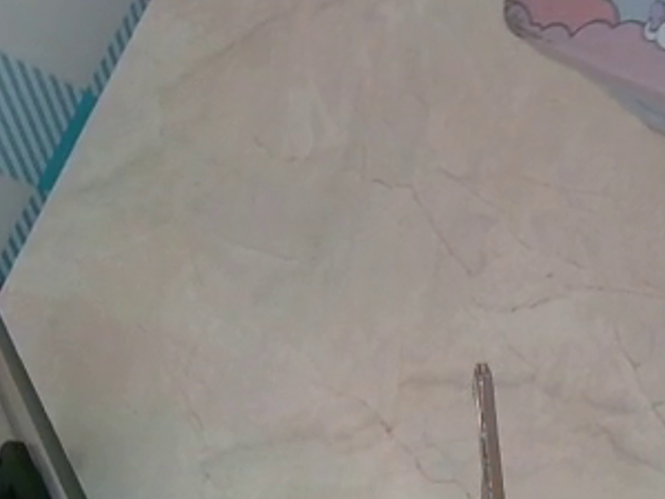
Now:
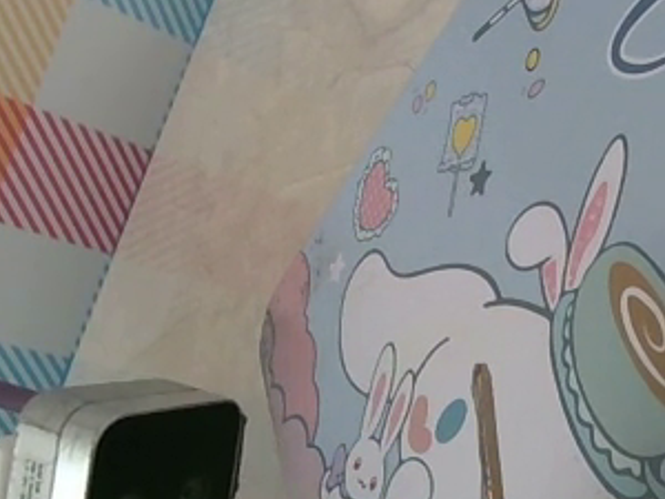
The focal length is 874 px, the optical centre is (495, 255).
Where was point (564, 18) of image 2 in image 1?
out of view
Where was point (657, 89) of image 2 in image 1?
out of view
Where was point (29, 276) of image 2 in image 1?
out of view
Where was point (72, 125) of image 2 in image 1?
out of view
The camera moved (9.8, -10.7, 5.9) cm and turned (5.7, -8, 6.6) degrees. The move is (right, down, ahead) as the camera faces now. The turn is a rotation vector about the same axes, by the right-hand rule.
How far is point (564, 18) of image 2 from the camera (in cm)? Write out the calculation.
In image 1: out of view, so can't triangulate
Estimated depth ~ 14.3 cm
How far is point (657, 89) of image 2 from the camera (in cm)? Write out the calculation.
In image 1: out of view, so can't triangulate
Estimated depth ~ 12.2 cm
